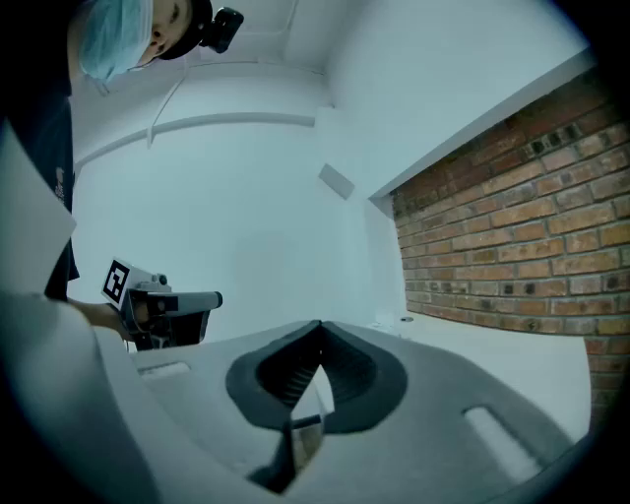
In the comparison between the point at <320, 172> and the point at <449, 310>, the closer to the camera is the point at <449, 310>.
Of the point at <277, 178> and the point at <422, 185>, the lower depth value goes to the point at <422, 185>.
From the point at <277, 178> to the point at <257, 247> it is 43 cm.
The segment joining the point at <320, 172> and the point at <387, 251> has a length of 61 cm.
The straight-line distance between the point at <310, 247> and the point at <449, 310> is 75 cm.
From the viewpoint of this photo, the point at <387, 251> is 78 cm away.
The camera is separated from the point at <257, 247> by 75 cm.
